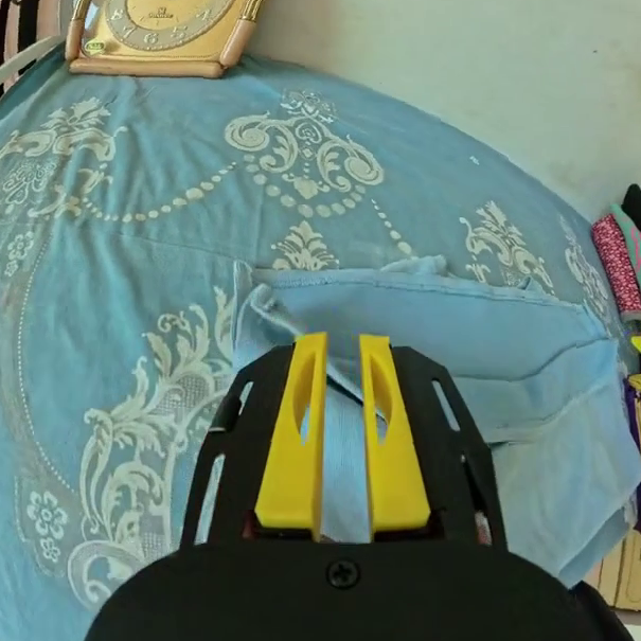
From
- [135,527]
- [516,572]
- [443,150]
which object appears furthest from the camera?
[443,150]

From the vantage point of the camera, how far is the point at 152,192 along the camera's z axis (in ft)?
1.04

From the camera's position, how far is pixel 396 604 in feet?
0.12

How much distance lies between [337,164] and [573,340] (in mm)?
562

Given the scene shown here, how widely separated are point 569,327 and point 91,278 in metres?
0.77

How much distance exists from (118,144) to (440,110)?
2.433ft

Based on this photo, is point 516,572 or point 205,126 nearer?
point 516,572

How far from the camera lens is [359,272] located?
1.121 ft

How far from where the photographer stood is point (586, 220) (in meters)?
0.86

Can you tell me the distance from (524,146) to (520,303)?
2.122 ft

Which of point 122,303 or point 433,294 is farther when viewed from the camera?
point 433,294

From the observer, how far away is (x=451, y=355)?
13.07 inches

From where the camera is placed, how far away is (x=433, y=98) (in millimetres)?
614

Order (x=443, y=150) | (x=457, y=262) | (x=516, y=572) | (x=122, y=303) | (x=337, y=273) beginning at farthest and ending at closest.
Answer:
(x=443, y=150) > (x=457, y=262) > (x=337, y=273) > (x=122, y=303) > (x=516, y=572)

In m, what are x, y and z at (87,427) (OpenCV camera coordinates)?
(-0.203, 0.086, 0.200)

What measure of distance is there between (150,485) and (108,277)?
20.3cm

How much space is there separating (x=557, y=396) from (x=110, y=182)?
2.380 feet

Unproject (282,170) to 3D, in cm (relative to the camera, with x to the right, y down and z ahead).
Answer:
(-5.6, -21.4, 39.4)

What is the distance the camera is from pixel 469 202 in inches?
20.52

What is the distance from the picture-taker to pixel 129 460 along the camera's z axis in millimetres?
201

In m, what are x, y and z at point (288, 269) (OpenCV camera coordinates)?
(-0.036, -0.057, 0.328)

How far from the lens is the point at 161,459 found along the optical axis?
0.21 m

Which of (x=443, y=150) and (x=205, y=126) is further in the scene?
(x=443, y=150)
